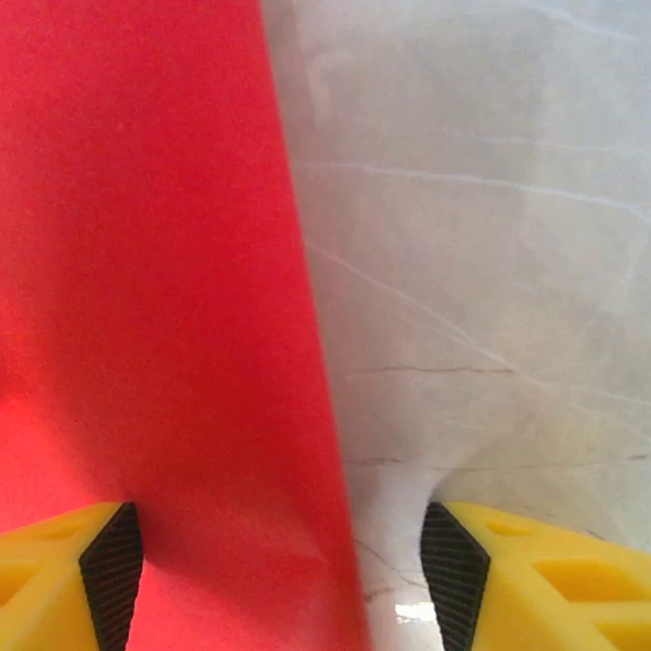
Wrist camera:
Along the viewing direction, how far away is the red sheet located at (71, 197)? In mm, please. -> 83 millimeters
Give me the side offset to the red sheet located at (71, 197), measured from the fingertips. In mm, please. -> Left 33 millimeters
In the tool frame, what's the up/down move from the current aim to the red sheet located at (71, 197)? In mm, please. -> Up 54 millimeters
